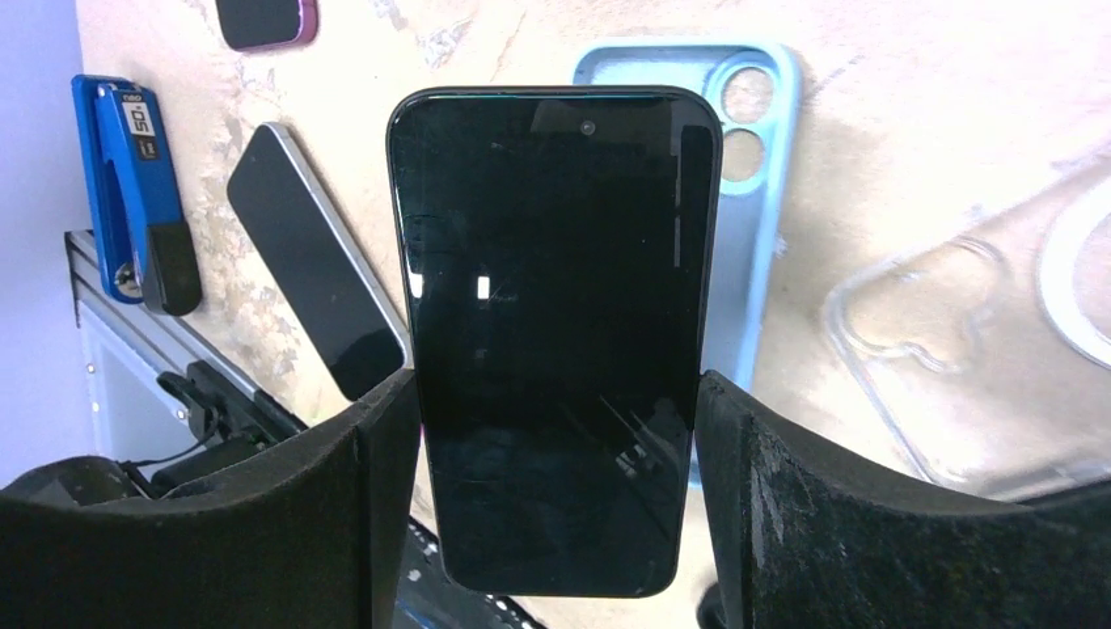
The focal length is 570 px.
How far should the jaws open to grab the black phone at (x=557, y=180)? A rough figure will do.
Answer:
I'd put it at 7 cm.
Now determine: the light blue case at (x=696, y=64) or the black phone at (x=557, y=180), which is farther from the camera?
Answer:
The light blue case is further away.
